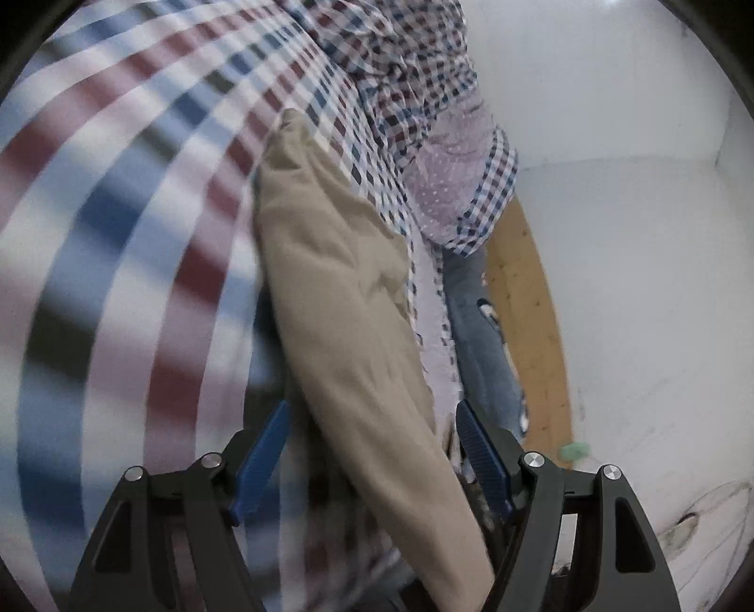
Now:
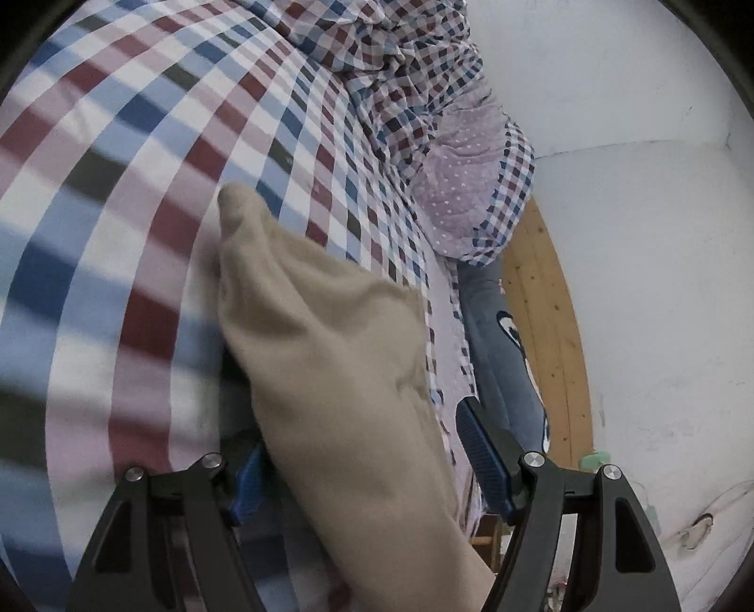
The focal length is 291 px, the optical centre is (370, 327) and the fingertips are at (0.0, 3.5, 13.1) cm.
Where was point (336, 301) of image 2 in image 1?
[342, 202]
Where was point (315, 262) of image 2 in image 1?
[332, 171]
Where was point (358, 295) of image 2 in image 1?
[356, 203]
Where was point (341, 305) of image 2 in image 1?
[345, 206]
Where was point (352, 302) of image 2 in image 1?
[351, 207]
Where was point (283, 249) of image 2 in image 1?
[314, 155]
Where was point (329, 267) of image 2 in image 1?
[340, 178]
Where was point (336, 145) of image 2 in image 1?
[347, 122]
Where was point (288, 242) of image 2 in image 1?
[317, 150]
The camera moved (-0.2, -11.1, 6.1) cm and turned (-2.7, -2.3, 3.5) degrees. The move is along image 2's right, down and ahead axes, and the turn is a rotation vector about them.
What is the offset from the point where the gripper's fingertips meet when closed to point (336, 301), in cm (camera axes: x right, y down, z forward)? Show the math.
Match in image 1: (342, 202)
Lens distortion: too large to triangulate
Depth by eye ≈ 17.9 cm
Right of the camera = (x - centre x) × depth / focal length = (336 - 370) × 17.9 / 291 = -2.1 cm
Down from the camera = (y - centre y) × depth / focal length = (301 - 327) × 17.9 / 291 = -1.6 cm
Offset = (right, down, depth) - fingertips = (-2.1, -1.6, 17.9) - (0.0, 3.5, 13.1) = (-2.1, -5.1, 4.8) cm
Between the fingers? no
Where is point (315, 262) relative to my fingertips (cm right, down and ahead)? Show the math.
Match in image 1: (332, 171)
Lens distortion: too large to triangulate
Depth by eye ≈ 16.7 cm
Right of the camera ≈ -3.3 cm
Down from the camera ≈ -3.8 cm
Offset = (right, down, depth) - fingertips = (-3.3, -3.8, 16.7) - (0.0, 3.5, 13.1) = (-3.3, -7.3, 3.6) cm
Between the fingers? no
